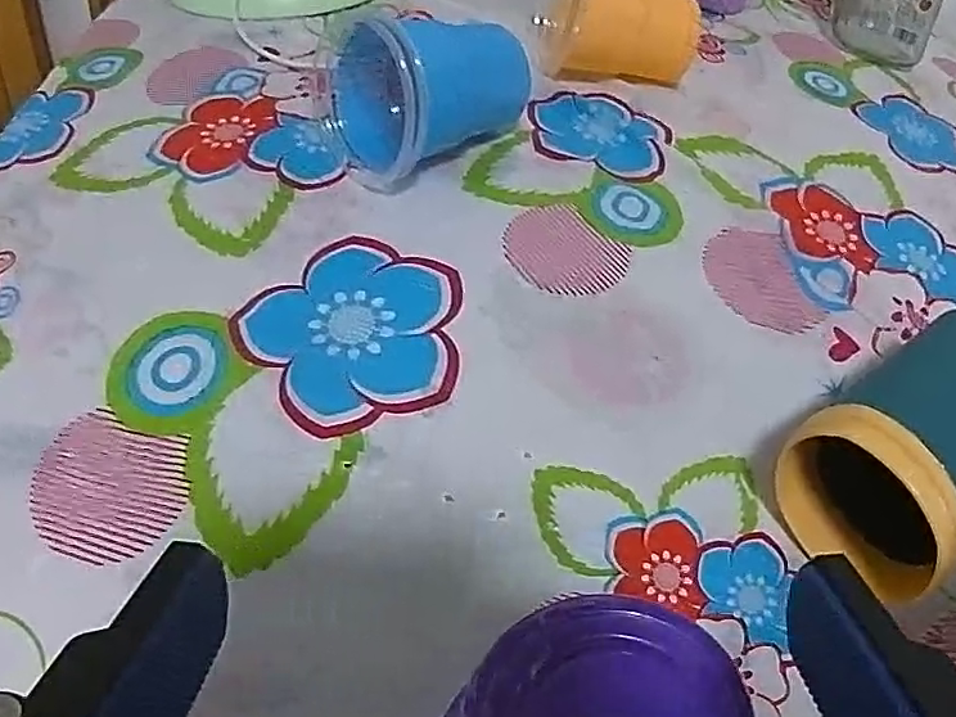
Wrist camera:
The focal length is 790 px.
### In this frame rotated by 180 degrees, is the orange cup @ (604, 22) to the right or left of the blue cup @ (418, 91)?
left

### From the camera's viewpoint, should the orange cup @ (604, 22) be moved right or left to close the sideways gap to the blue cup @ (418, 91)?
left

